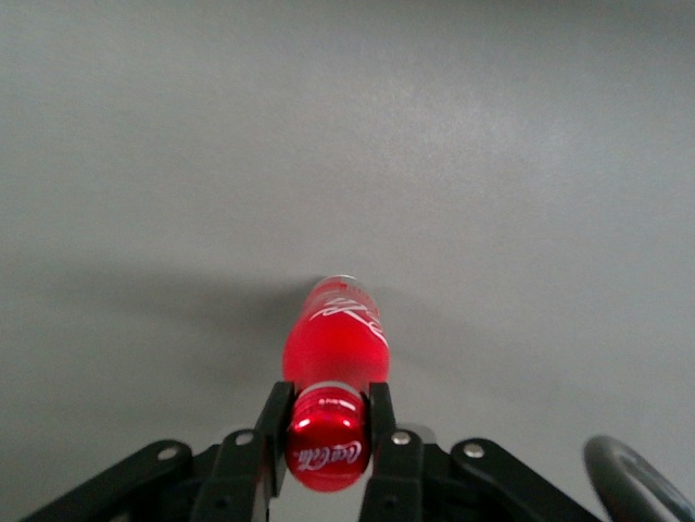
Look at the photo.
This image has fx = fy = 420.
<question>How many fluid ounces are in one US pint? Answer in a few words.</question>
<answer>16 US fluid ounces</answer>
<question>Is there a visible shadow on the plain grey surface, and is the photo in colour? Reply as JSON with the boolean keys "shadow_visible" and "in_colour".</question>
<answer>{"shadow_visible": true, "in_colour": true}</answer>
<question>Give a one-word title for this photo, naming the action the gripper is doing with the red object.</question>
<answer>Gripping</answer>
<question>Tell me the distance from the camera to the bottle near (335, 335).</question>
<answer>About 6.6 in from the camera.</answer>
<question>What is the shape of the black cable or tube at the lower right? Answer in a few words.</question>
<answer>A curved, bent loop</answer>
